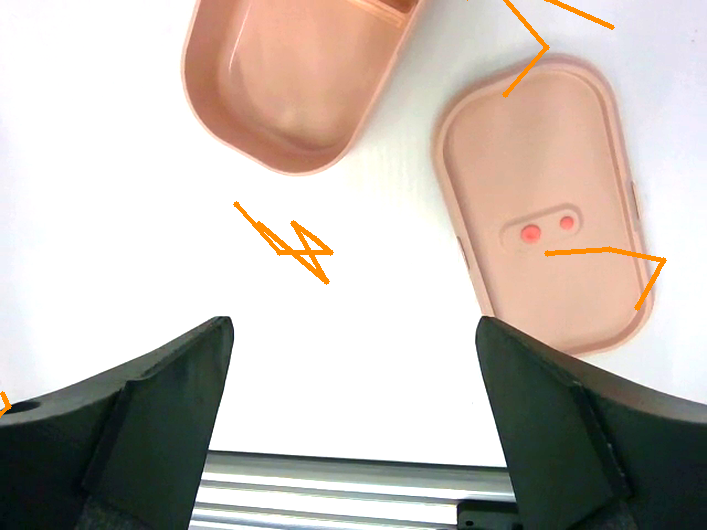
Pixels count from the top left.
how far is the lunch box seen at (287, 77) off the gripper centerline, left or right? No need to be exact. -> left: 4 cm
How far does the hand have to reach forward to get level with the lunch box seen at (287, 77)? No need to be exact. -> 17 cm
